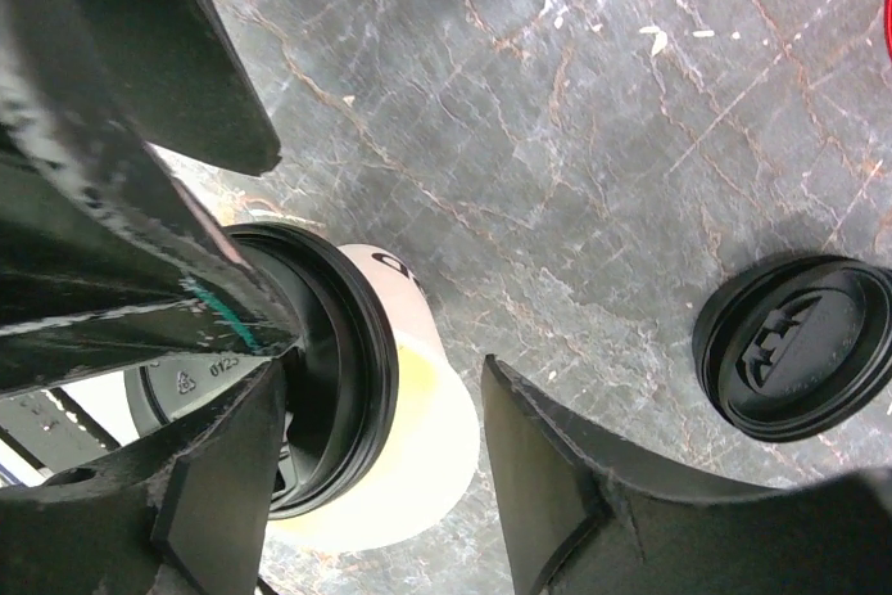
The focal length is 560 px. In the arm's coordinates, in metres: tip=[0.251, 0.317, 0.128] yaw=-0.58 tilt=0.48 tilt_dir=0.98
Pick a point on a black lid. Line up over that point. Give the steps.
Black lid: at (805, 330)
Where the gripper would land: (382, 372)
Gap right in the image ~ 0.196 m
Gap up in the image ~ -0.035 m, ignoring height (the point only appears above the landing spot because of the viewpoint)
Image right, in the arm's axes = (cos(yaw), sin(yaw)) = (cos(-0.58), sin(-0.58)) = (0.836, -0.548)
Image up, in the arm's axes = (-sin(yaw), cos(yaw)) = (0.548, 0.836)
Move = gap right * image right + gap up * image up = 0.196 * (0.836, -0.548) + (-0.035) * (0.548, 0.836) = (0.145, -0.137) m
Goal = tip + move = (0.251, 0.317) + (0.145, -0.137) = (0.396, 0.180) m
Distance to move = sqrt(0.145**2 + (-0.137)**2) = 0.199 m
Already lined up (within 0.02 m)? 0.199 >= 0.02, so no
